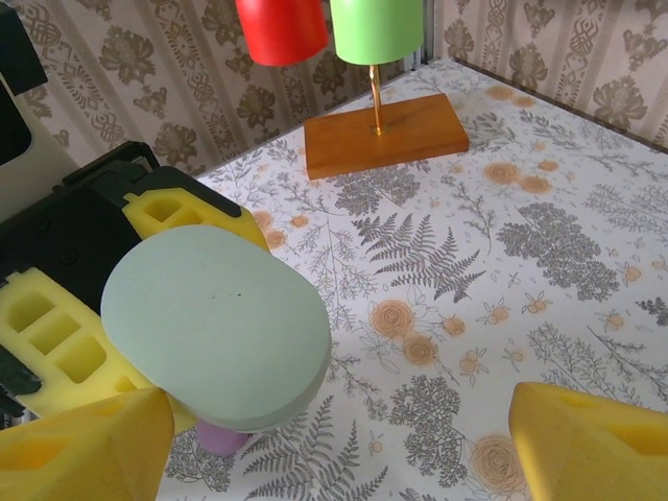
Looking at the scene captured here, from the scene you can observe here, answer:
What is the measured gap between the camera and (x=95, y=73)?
20.40 inches

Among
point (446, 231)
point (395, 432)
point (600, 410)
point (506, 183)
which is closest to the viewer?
point (600, 410)

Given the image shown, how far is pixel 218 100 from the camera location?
623 millimetres

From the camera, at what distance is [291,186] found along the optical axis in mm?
543

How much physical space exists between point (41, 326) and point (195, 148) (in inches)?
23.24

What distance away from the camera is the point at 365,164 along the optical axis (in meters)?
0.54

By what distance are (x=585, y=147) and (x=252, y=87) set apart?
1.573 feet

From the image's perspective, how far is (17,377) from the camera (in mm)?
98

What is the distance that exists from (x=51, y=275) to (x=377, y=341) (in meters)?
0.28

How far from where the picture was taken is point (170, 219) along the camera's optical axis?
13.5cm

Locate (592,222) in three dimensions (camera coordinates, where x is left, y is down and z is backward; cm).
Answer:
(-26.8, -2.9, -42.3)

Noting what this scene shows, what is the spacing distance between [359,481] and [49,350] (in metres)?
0.27

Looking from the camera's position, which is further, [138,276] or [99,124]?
[99,124]

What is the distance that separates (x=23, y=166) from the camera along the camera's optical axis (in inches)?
5.20

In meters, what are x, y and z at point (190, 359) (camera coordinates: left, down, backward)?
(0.032, 0.024, -0.089)

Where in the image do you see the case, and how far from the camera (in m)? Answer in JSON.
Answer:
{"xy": [214, 329], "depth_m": 0.092}

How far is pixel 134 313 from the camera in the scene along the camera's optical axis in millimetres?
96

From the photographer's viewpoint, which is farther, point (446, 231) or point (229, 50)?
point (229, 50)
